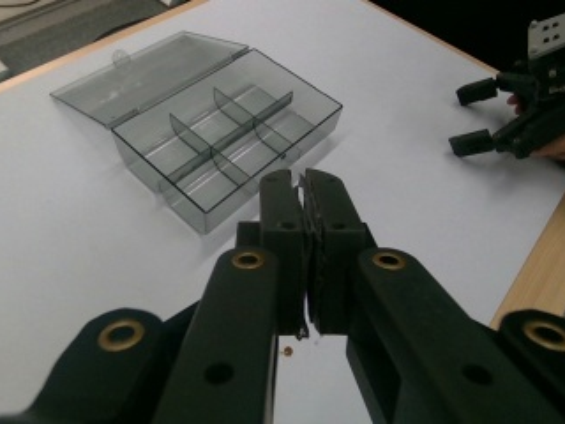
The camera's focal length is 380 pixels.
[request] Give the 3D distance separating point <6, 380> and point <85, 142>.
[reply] 22.0 centimeters
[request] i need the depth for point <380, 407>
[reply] 7.0 centimeters
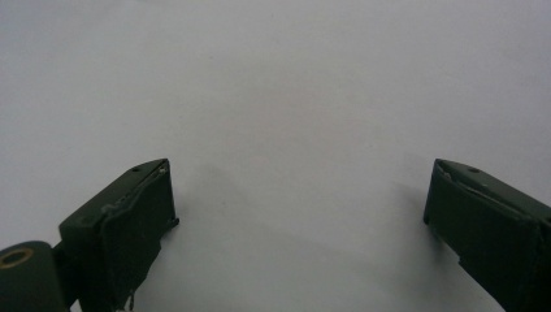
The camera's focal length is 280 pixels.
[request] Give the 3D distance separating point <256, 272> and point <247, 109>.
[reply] 6.5 centimeters
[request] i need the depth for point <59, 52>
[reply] 13.6 centimeters
